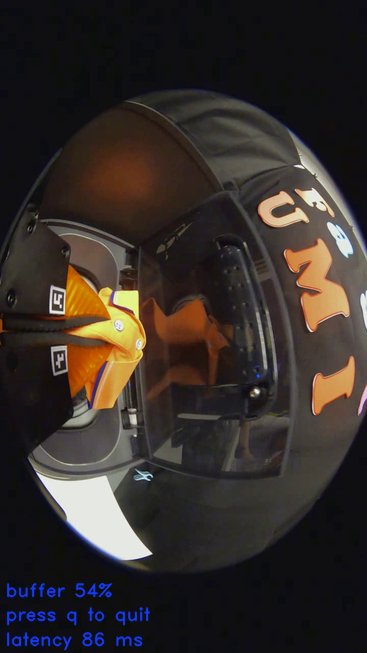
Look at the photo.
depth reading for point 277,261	54.9 centimetres
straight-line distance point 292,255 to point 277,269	12.0 centimetres
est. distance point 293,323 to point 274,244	38.7 centimetres
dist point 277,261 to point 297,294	18.1 centimetres
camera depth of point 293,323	46.6 centimetres
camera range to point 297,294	46.7 centimetres
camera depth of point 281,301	51.6 centimetres
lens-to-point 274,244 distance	56.5 centimetres
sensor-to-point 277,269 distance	54.5 centimetres
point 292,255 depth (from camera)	49.0 centimetres
